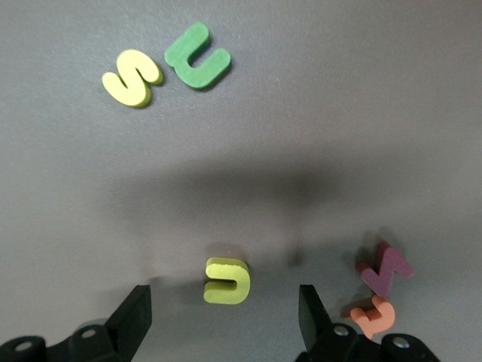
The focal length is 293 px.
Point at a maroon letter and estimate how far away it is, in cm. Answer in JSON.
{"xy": [387, 269], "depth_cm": 15.4}
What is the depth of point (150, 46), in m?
0.134
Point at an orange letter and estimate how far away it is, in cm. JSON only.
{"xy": [375, 315], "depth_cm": 16.2}
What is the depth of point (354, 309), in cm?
16.6
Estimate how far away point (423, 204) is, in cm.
15.6
